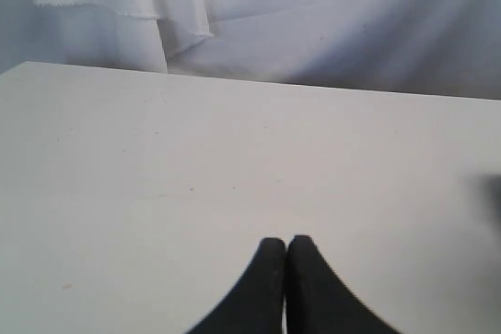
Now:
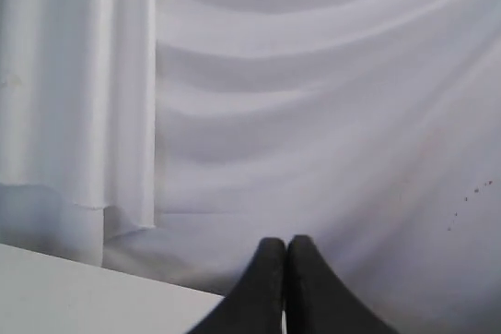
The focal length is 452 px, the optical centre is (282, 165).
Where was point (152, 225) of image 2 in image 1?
[209, 33]
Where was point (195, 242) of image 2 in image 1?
[256, 47]
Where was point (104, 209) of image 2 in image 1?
[157, 21]
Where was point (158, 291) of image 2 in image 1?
[227, 85]
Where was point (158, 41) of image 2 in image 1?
out of view
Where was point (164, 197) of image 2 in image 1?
[215, 3]
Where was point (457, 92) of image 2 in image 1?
out of view
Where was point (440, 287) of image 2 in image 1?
out of view
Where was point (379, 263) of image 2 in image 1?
[460, 38]
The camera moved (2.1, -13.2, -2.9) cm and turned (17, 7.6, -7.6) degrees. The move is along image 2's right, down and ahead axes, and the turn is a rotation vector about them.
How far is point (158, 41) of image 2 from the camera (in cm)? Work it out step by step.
Same point in image 1: out of view, so can't triangulate
Depth by eye ~ 83.1 cm
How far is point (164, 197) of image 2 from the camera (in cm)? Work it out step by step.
Same point in image 1: (215, 3)
Lens distortion: small
Corrected for the turn = (215, 3) rotated by (-17, -7.6, 7.6) degrees = (171, 130)
Shift in y = 130 - 197 = -67 px
Pixels from centre = 130 - 165 = -35 px
Depth = (focal length * move down - pixels from centre * move ahead) / shift = (452 * (-13.2) - (-35) * (-2.9)) / (-67) = (-5966.4 - 101.5) / (-67) = -6067.9 / (-67) = 90.6 cm
